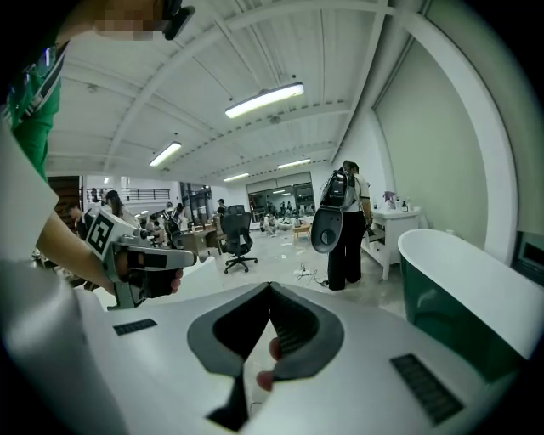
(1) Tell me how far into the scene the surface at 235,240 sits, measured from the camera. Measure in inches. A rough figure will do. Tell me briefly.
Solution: Looking through the camera, the surface at 235,240 is about 82 inches away.
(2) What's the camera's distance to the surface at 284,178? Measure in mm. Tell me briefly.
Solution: The surface at 284,178 has a depth from the camera of 4568 millimeters.
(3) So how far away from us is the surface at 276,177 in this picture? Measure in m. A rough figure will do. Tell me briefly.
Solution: The surface at 276,177 sits 4.60 meters from the camera.
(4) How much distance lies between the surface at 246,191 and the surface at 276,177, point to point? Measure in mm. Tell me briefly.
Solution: The surface at 246,191 and the surface at 276,177 are 1256 millimeters apart.
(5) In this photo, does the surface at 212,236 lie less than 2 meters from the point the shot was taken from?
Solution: No.
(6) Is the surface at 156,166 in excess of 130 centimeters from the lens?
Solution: Yes.
